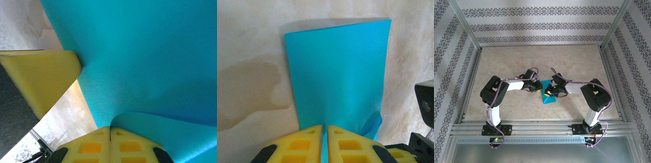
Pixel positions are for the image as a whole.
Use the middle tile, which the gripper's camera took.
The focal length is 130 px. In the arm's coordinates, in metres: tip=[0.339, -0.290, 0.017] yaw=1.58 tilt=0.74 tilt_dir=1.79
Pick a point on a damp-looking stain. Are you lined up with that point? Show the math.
Damp-looking stain: at (249, 88)
Going straight down, the gripper lands at: (322, 129)
Error right in the image ≈ -0.041 m
Error up in the image ≈ 0.041 m
Image right, in the arm's axes = (cos(yaw), sin(yaw)) = (cos(1.58), sin(1.58)) = (-0.009, 1.000)
Image up, in the arm's axes = (-sin(yaw), cos(yaw)) = (-1.000, -0.009)
Move = error right × image right + error up × image up = -0.041 × (-0.009, 1.000) + 0.041 × (-1.000, -0.009) = (-0.041, -0.041) m
Goal = tip + move = (0.339, -0.290) + (-0.041, -0.041) = (0.298, -0.331) m
Length of the move = √((-0.041)² + (-0.041)²) = 0.058 m
Lined up (within 0.02 m)? 0.058 ≥ 0.02, so no
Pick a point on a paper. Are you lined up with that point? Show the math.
Paper: at (337, 71)
Going straight down, the gripper lands at: (322, 129)
Error right in the image ≈ 0.010 m
Error up in the image ≈ 0.042 m
Image right, in the arm's axes = (cos(yaw), sin(yaw)) = (cos(1.58), sin(1.58)) = (-0.009, 1.000)
Image up, in the arm's axes = (-sin(yaw), cos(yaw)) = (-1.000, -0.009)
Move = error right × image right + error up × image up = 0.010 × (-0.009, 1.000) + 0.042 × (-1.000, -0.009) = (-0.042, 0.010) m
Goal = tip + move = (0.339, -0.290) + (-0.042, 0.010) = (0.297, -0.280) m
Length of the move = √((-0.042)² + 0.010²) = 0.043 m
Lined up (within 0.02 m)? 0.043 ≥ 0.02, so no
